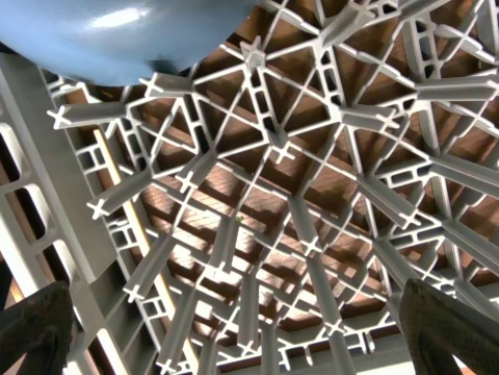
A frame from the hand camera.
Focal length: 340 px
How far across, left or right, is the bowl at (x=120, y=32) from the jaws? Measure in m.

I'd say 0.055 meters left.

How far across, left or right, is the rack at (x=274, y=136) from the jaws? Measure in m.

I'd say 0.023 meters right.

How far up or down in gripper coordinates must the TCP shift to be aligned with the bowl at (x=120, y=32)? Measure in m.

Move the gripper 0.071 meters up.

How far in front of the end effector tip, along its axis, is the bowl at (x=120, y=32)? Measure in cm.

9.6 centimeters forward.

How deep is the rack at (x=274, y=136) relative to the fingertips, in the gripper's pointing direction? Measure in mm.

About 156 millimeters.

